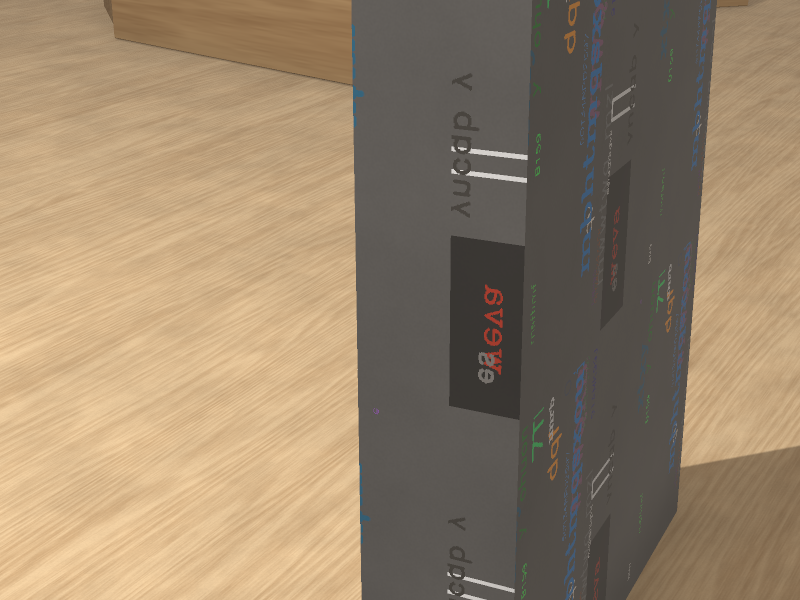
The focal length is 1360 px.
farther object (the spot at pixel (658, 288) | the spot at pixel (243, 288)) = The spot at pixel (243, 288)
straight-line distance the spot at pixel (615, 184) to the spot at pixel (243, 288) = 481 millimetres
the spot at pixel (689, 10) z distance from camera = 499 millimetres
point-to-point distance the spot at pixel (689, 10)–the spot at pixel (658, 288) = 105 millimetres
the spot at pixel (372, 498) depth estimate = 426 millimetres
